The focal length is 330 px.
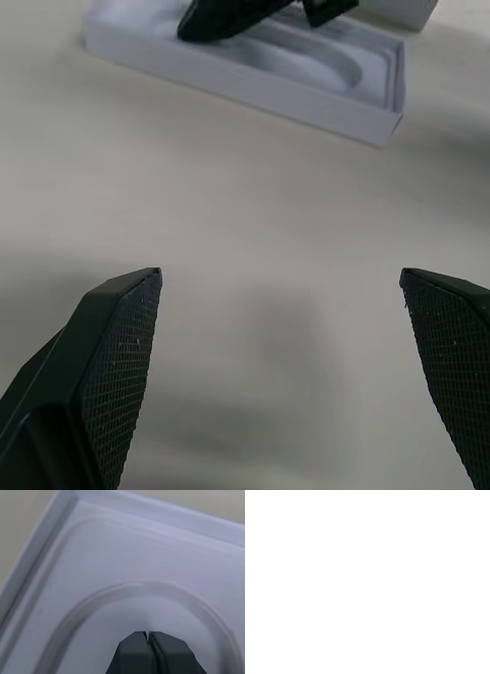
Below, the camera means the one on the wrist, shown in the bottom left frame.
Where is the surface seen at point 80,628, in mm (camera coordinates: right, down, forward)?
(-14, 16, 109)

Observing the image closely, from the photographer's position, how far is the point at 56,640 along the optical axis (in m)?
0.105

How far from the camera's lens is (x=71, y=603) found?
11.2cm

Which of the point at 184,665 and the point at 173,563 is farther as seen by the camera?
the point at 173,563

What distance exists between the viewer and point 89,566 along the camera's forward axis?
12.0 centimetres

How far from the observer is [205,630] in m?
0.110

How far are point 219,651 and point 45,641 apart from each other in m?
0.057

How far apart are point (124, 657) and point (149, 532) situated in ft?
0.214

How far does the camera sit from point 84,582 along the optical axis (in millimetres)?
117

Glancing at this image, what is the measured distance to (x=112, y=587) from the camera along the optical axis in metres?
0.116

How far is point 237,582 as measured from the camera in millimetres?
117

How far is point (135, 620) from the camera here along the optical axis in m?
0.111

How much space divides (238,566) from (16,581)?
0.259 ft

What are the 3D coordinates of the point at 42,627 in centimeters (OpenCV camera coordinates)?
(-2.6, 1.5, 10.7)

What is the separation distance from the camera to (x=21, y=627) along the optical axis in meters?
0.106

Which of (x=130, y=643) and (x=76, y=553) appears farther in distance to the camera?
(x=76, y=553)

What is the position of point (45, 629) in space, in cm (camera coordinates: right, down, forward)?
(-2.5, 1.6, 10.7)

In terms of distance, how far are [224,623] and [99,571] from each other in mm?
47

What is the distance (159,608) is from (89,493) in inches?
2.11

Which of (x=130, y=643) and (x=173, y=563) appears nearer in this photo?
(x=130, y=643)

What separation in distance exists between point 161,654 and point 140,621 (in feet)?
0.117
